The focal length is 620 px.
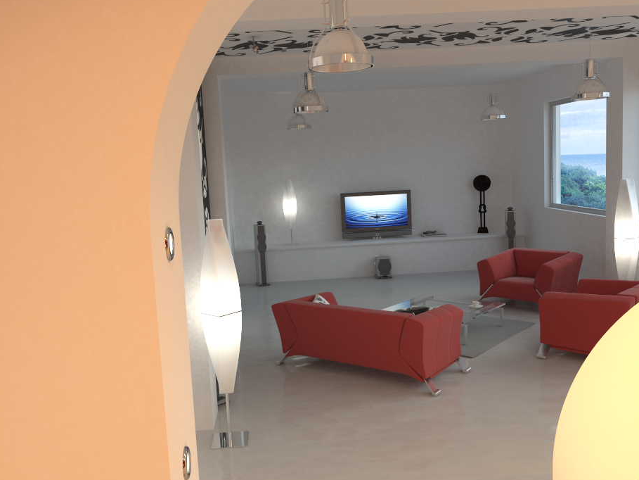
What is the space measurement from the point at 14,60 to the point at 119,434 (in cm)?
101

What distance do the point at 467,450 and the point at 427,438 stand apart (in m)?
0.34

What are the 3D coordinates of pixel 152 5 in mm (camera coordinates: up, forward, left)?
(592, 1563, 420)

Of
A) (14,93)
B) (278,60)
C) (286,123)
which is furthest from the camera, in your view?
(286,123)

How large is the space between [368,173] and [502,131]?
9.06 ft

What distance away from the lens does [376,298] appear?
992cm

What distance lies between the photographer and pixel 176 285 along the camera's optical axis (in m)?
2.00

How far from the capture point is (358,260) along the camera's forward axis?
11759 mm

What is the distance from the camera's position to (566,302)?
642cm

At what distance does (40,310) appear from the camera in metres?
1.63

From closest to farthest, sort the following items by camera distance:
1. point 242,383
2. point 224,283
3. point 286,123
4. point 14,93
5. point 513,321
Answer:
point 14,93
point 224,283
point 242,383
point 513,321
point 286,123

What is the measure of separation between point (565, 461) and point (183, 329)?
1.42 meters

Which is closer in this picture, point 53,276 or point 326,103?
point 53,276

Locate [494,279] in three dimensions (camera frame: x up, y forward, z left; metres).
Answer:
(-0.55, 8.92, -2.49)

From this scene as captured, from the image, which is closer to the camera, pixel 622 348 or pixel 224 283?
pixel 622 348

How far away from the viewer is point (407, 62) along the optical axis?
7739mm

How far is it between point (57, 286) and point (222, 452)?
11.5 ft

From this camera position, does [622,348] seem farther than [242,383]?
No

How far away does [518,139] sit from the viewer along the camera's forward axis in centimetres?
1194

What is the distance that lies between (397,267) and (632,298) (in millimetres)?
5972

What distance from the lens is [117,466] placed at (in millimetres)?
1698

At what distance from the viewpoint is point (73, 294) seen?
5.36ft

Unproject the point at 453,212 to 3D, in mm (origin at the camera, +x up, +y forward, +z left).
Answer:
(550, 12389, -2642)
